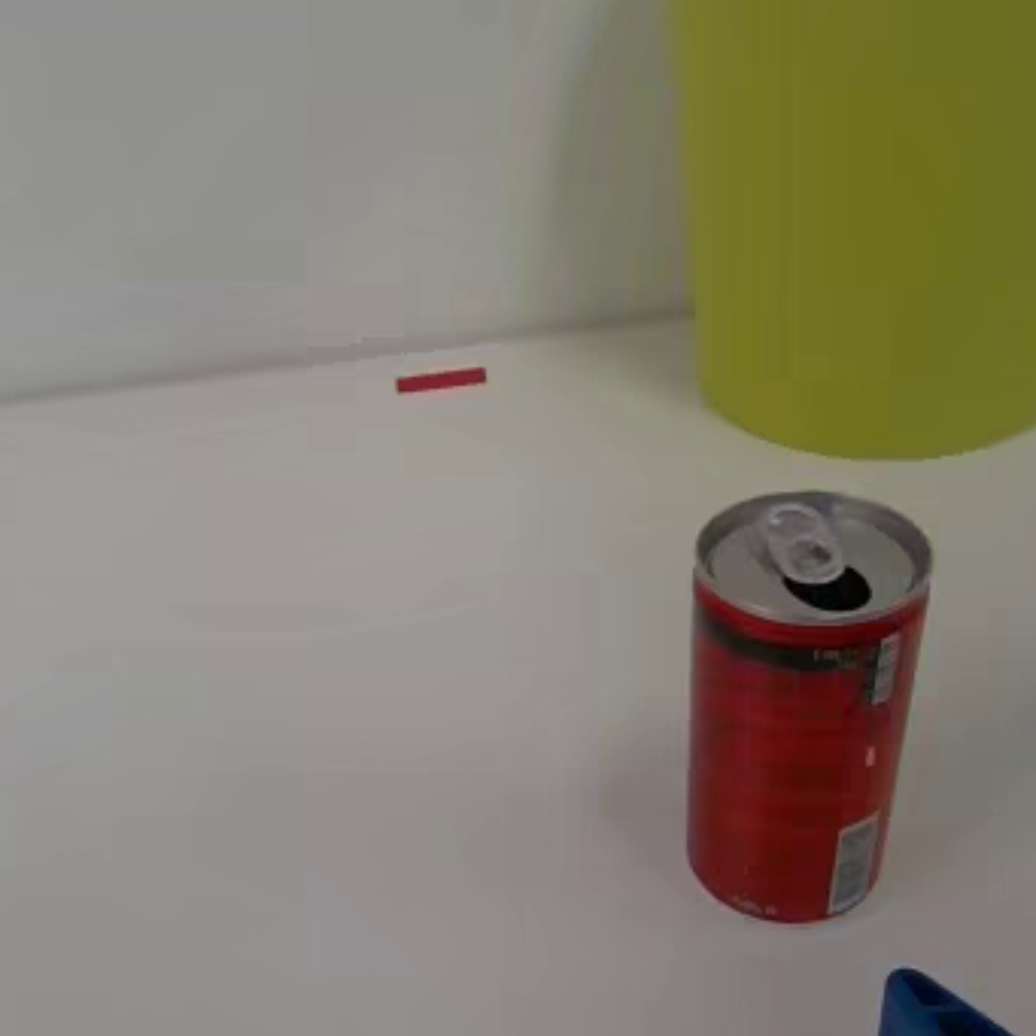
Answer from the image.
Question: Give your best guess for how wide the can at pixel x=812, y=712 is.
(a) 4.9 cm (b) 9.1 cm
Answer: a

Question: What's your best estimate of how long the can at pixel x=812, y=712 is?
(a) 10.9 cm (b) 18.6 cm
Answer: a

